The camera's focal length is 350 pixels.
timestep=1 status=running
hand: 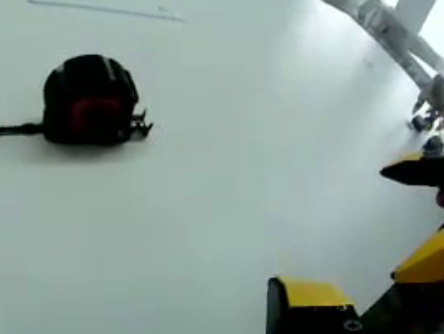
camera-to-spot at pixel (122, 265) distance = 11 inches
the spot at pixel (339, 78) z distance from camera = 34 inches
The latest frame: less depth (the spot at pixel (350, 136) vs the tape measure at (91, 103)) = the tape measure at (91, 103)
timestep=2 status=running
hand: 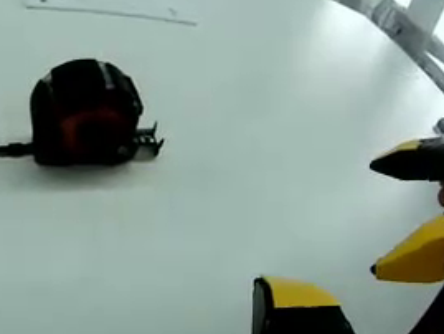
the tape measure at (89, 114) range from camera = 9 inches
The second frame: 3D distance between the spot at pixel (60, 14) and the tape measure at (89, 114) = 12 inches
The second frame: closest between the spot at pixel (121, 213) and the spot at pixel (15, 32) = the spot at pixel (121, 213)
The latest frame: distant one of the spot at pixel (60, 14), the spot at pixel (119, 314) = the spot at pixel (60, 14)
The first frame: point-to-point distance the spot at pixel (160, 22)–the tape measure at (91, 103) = 14 inches
